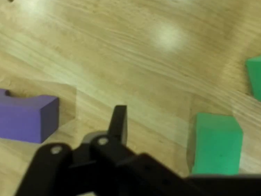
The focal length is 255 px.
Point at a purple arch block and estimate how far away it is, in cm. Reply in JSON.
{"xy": [7, 114], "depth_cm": 23.7}
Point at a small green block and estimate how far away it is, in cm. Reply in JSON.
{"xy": [218, 146], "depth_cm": 22.0}
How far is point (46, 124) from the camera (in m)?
0.248
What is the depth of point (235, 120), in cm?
24.0
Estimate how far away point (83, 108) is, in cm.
26.9
